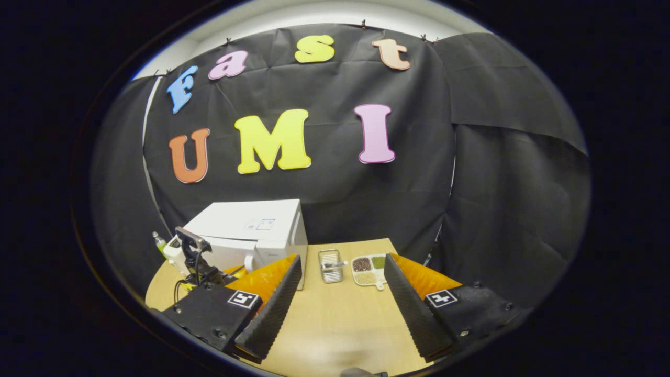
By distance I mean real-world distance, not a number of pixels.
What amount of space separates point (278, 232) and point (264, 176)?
387mm

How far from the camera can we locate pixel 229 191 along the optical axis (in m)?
0.688

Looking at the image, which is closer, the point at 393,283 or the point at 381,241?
the point at 393,283

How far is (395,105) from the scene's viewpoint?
639mm

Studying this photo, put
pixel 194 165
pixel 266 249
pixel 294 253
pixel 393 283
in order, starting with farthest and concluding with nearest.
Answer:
pixel 194 165, pixel 294 253, pixel 266 249, pixel 393 283

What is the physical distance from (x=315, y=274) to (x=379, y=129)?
2.356 ft

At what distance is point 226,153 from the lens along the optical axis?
0.633 m

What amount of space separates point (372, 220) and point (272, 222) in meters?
0.497

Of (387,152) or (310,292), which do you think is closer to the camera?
(310,292)

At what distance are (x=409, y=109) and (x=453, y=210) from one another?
630 millimetres

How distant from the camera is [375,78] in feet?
1.986

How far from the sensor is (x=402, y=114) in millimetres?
653

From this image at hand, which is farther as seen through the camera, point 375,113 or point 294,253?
point 375,113

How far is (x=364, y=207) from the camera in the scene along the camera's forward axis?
786mm

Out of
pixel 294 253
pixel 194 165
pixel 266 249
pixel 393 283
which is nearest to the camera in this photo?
pixel 393 283

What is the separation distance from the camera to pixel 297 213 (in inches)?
23.79

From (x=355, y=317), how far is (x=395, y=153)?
2.434ft

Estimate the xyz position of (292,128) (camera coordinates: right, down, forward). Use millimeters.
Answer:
(-195, -318, 668)

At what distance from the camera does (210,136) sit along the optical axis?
1.884ft

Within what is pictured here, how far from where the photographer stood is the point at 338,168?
0.725 m

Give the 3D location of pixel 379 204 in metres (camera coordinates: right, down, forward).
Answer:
(0.202, 0.067, 0.787)

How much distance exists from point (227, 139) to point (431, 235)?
1.233 m

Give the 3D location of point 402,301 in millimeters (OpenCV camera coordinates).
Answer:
(44, 83, 85)
